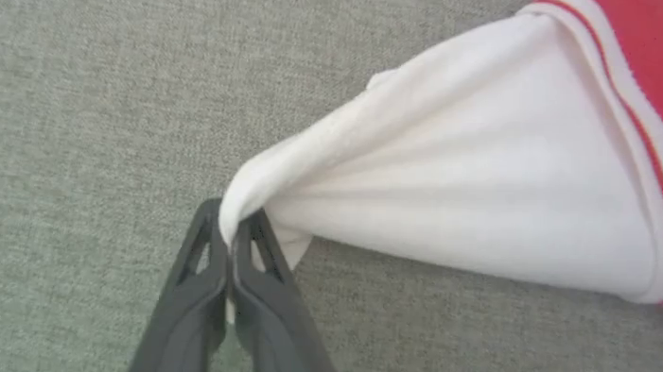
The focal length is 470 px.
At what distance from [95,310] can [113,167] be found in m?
0.035

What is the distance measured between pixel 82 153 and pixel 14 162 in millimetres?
17

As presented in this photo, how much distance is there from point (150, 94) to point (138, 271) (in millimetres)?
47

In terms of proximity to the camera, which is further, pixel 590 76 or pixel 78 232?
pixel 590 76

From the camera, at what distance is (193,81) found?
0.124m

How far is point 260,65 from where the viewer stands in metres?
0.132

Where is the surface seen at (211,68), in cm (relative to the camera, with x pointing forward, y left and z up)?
(12.7, 3.4, 3.3)

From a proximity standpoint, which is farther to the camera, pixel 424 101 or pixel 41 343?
pixel 424 101

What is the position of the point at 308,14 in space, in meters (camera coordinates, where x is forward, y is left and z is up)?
(0.142, 0.007, 0.053)

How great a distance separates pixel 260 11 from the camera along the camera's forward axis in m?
0.138

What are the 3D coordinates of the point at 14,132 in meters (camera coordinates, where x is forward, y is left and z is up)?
(0.107, 0.081, 0.013)

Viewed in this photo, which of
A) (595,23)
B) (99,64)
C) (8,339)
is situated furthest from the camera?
(595,23)

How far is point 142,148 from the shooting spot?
0.376 feet

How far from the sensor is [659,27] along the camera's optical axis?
0.483ft

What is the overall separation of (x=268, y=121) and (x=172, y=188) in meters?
0.032

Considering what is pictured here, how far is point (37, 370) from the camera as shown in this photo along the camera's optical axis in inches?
3.78

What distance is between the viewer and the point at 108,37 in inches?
4.80

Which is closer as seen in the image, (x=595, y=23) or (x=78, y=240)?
(x=78, y=240)

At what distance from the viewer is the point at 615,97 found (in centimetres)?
13.7

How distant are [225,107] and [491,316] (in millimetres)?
87

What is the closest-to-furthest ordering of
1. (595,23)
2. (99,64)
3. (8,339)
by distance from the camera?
(8,339)
(99,64)
(595,23)

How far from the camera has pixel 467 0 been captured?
15.9 centimetres

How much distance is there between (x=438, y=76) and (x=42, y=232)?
0.105 metres
